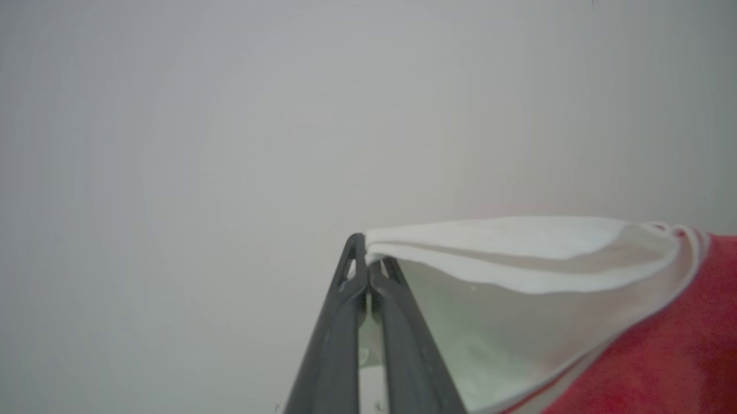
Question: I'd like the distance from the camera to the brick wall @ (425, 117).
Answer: I can't find the brick wall in this picture.

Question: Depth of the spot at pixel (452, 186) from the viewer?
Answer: 390 mm

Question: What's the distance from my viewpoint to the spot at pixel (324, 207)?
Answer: 376 mm

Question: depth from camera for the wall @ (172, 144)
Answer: 340 mm

